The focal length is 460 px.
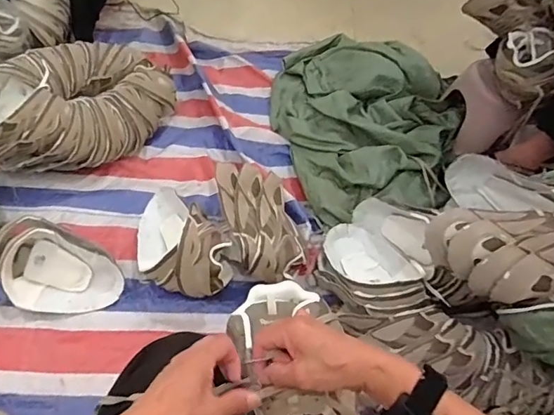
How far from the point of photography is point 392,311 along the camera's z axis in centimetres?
85.2

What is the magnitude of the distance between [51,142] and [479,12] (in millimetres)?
978

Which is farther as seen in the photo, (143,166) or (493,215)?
(143,166)

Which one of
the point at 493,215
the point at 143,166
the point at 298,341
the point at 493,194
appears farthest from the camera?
the point at 143,166

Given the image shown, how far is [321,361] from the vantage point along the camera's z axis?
443 mm

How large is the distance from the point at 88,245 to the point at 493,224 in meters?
0.739

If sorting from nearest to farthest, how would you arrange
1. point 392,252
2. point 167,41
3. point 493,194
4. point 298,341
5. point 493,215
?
point 298,341 < point 493,215 < point 493,194 < point 392,252 < point 167,41

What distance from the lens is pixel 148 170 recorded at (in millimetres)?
1144

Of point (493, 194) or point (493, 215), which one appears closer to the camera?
point (493, 215)

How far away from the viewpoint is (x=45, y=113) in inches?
37.41

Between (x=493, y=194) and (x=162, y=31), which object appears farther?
(x=162, y=31)

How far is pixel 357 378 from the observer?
433mm

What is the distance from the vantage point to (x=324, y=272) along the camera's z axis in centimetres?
95.4

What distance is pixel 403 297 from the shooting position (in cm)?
86.5

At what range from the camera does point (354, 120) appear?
3.910 feet

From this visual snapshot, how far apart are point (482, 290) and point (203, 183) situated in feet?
2.114

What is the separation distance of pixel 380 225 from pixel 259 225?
0.980 feet

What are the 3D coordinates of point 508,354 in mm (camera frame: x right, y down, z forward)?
(364, 231, 794)

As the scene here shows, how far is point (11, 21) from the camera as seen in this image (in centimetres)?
103.9

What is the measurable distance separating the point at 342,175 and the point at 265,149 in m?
0.229

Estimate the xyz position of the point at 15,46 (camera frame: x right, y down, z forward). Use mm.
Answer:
(-682, -418, 1091)

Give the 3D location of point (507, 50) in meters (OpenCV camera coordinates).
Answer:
(0.472, -0.330, 0.976)

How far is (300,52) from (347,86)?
0.246 metres
